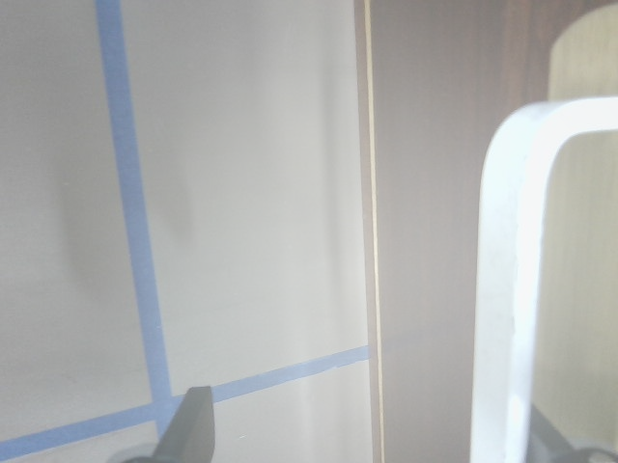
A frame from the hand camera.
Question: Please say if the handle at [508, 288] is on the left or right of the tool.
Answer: right

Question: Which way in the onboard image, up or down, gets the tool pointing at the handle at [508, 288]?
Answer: up

